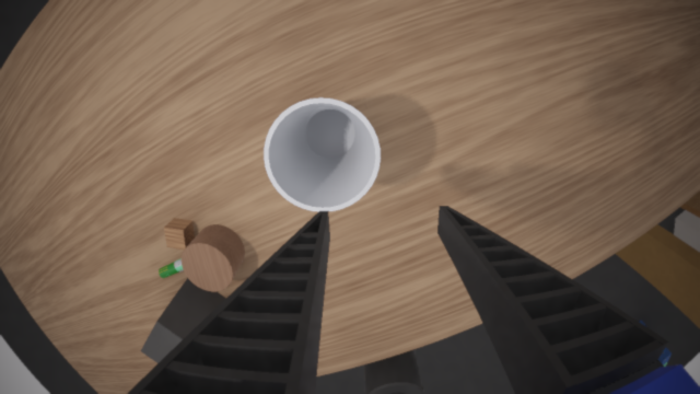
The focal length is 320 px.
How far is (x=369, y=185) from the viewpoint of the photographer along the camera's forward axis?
0.20 metres

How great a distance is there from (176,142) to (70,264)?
309mm

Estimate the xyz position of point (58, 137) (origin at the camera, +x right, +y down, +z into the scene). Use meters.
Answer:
(-0.382, -0.078, 0.285)

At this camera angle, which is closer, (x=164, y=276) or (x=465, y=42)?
(x=465, y=42)

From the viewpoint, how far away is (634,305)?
60.35 inches

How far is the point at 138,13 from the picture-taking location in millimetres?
243

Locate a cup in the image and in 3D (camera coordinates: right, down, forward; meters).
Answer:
[322,154], at (-0.026, -0.040, 0.296)

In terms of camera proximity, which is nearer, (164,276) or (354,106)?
(354,106)

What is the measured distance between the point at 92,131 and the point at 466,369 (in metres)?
2.01

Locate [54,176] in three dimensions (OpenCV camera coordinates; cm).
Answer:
(-41.1, -2.8, 30.3)

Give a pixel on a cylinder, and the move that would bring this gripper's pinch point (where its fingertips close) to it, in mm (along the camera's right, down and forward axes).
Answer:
(213, 257), offset (-151, 48, 141)

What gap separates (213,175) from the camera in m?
0.31

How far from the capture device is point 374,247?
335mm

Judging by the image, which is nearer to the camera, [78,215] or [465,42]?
[465,42]

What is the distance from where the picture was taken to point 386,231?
0.33 m

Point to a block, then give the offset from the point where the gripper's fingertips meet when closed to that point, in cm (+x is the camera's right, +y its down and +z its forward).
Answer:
(178, 233), offset (-19.9, 2.7, 15.5)

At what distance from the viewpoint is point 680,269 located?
30.78 inches

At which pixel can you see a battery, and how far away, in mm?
(171,269), 331 mm

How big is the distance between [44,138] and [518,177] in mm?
604

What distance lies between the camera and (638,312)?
5.127 feet

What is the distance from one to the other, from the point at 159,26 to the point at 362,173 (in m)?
0.26
